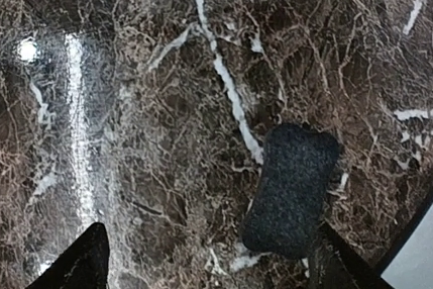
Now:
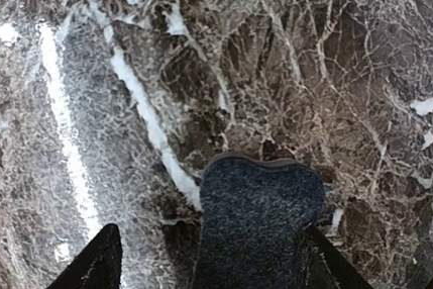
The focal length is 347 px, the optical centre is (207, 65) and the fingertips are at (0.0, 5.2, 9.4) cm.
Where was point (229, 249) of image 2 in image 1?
[281, 178]
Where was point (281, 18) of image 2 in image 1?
[318, 50]
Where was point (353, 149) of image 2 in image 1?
[356, 134]
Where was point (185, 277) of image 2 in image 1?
[242, 211]
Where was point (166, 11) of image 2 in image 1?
[251, 37]
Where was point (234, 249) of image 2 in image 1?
[284, 179]
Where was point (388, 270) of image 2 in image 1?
[377, 225]
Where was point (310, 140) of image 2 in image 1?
[330, 125]
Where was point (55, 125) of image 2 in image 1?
[168, 98]
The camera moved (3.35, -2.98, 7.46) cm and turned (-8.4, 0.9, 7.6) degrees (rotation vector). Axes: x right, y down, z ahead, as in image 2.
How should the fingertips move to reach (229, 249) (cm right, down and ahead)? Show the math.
Same point in image 1: (281, 178)
Lens distortion: significant, but it mostly cancels in the depth
With the camera's turn undone = (281, 178) rotated by (8.4, -0.9, -7.6) degrees = (283, 114)
Parallax in y = 114 - 249 = -135 px
Pixels from centre = 114 - 65 = 49 px
Depth = (focal length * move down - pixels from centre * move ahead) / parallax = (347 * (-2.98) - 49 * 7.46) / (-135) = (-1034.06 - 365.54) / (-135) = -1399.6 / (-135) = 10.4 cm
Right of the camera ≈ 0.7 cm
Down from the camera ≈ 6.1 cm
From the fingertips = (right, down, depth) - fingertips = (0.7, 6.1, 10.4) - (0.0, 5.2, 9.4) = (0.7, 0.9, 1.0) cm
Would the fingertips close on that exact spot? maybe
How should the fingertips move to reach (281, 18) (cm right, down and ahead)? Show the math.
Same point in image 1: (318, 50)
Lens distortion: small
With the camera's turn undone = (318, 50) rotated by (8.4, -0.9, -7.6) degrees = (308, -16)
Parallax in y = -16 - 18 = -34 px
Pixels from centre = -16 - 65 = -81 px
Depth = (focal length * move down - pixels from centre * move ahead) / parallax = (347 * (-2.98) - (-81) * 7.46) / (-34) = (-1034.06 - (-604.26)) / (-34) = -429.8 / (-34) = 12.6 cm
Right of the camera = (x - centre x) * depth / focal length = (281 - 207) * 12.6 / 347 = 2.7 cm
Down from the camera = (y - centre y) * depth / focal length = (18 - 65) * 12.6 / 347 = -1.7 cm
From the fingertips = (right, down, depth) - fingertips = (2.7, -1.7, 12.6) - (0.0, 5.2, 9.4) = (2.7, -6.9, 3.2) cm
Would the fingertips close on that exact spot? no
